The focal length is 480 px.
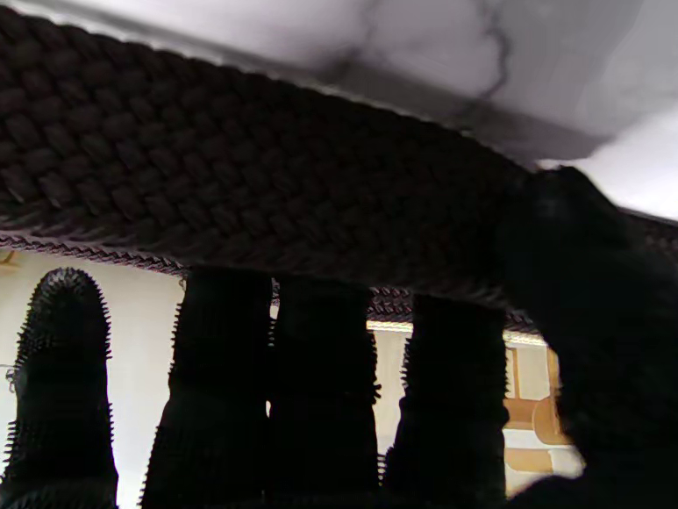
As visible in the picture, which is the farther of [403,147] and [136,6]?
[403,147]

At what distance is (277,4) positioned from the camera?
0.062 m

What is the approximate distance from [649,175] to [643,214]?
0.029 meters

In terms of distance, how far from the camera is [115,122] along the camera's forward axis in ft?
0.228

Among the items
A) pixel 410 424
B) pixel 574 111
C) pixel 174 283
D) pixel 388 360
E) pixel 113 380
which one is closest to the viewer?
pixel 574 111

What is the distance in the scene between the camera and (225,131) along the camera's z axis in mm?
76

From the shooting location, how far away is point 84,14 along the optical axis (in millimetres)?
66

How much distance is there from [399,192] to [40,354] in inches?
3.26

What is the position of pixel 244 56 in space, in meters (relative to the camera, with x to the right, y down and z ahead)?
(-0.015, -0.031, 0.074)

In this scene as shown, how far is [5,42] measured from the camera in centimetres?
6.4

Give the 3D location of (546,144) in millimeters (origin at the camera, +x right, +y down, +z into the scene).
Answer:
(41, -22, 98)

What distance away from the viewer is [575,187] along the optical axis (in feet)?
0.258

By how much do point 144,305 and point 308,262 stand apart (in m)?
0.391

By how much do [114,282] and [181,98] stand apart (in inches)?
15.99

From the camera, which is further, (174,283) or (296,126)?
(174,283)

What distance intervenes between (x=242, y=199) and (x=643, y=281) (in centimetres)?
5.7

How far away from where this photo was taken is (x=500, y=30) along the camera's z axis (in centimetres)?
6.4

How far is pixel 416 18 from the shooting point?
63 millimetres

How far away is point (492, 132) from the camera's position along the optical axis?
0.311ft

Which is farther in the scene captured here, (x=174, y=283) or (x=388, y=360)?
(x=388, y=360)

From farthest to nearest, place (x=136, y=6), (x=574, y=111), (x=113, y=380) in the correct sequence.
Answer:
(x=113, y=380) > (x=574, y=111) > (x=136, y=6)

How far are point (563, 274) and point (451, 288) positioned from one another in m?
0.024

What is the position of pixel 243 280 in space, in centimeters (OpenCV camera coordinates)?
(-2.0, 0.5, 10.0)
